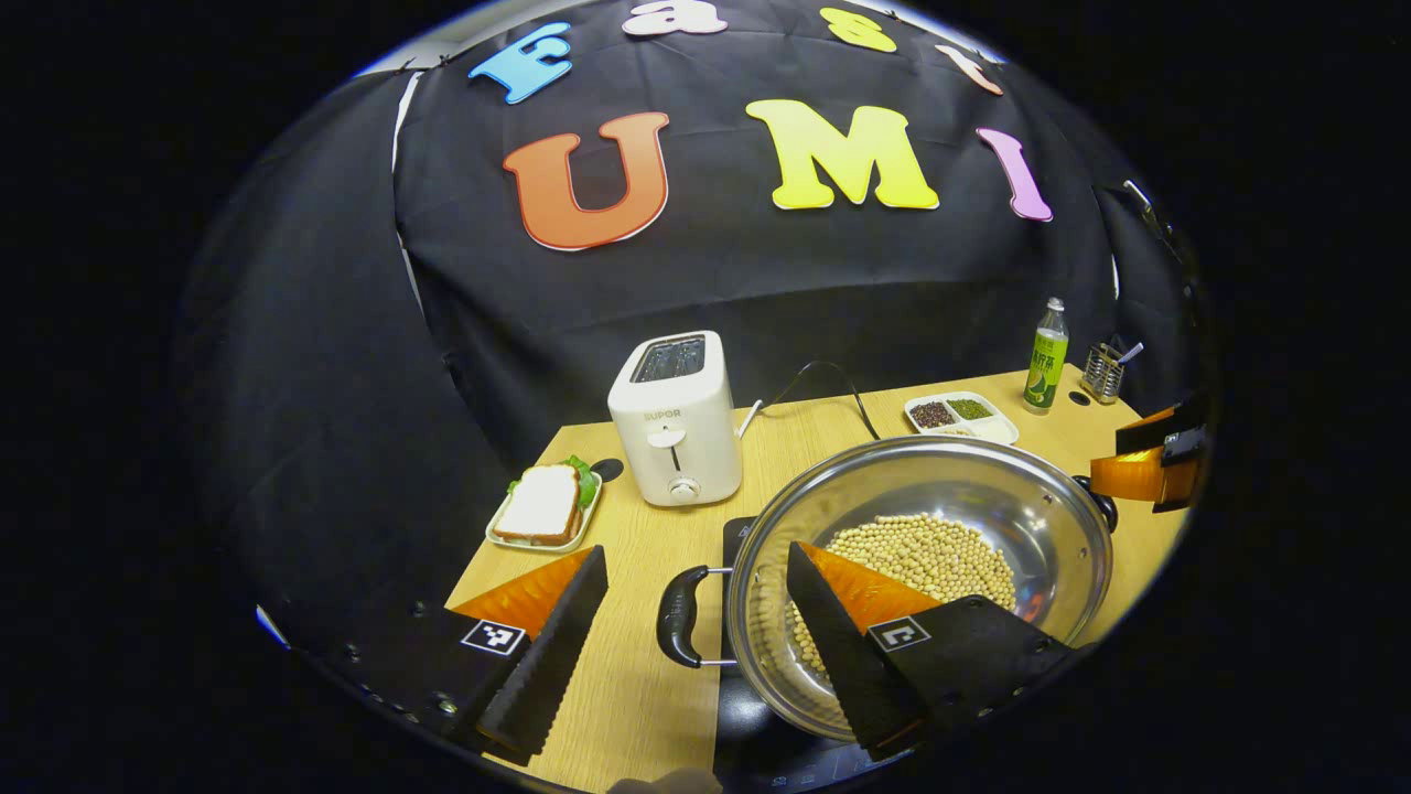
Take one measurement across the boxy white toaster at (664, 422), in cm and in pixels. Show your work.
Actual size: about 11.3 cm
Endpoints: (617, 431), (731, 411)
Size in pixels = sqrt((731 - 617)^2 + (431 - 411)^2) = 116 px
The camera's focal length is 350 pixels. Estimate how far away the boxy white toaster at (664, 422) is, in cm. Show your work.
Distance = focal length * actual size / size in pixels = 350 * 11.3 / 116 = 34.1 cm
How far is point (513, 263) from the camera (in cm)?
51.8
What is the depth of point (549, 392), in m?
0.648
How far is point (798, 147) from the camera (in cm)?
41.7
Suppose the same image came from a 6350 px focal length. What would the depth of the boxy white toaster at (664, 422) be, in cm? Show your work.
Distance = focal length * actual size / size in pixels = 6350 * 11.3 / 116 = 618.6 cm
